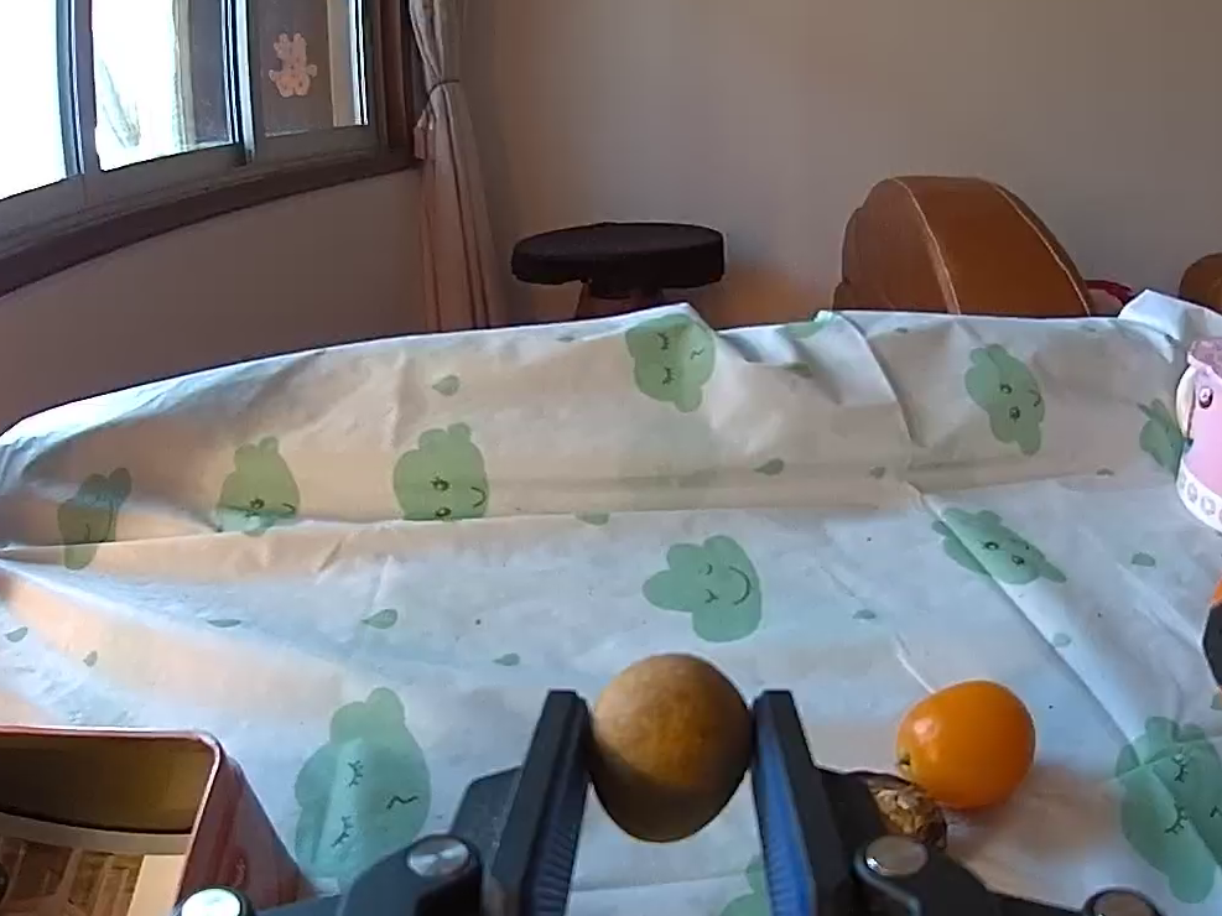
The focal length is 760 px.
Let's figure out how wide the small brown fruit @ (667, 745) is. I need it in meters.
0.024 meters
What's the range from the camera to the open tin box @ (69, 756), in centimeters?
15.1 centimeters
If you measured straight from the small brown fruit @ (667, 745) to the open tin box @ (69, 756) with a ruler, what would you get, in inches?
6.8 inches
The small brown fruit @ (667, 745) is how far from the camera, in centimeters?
10.5 centimeters
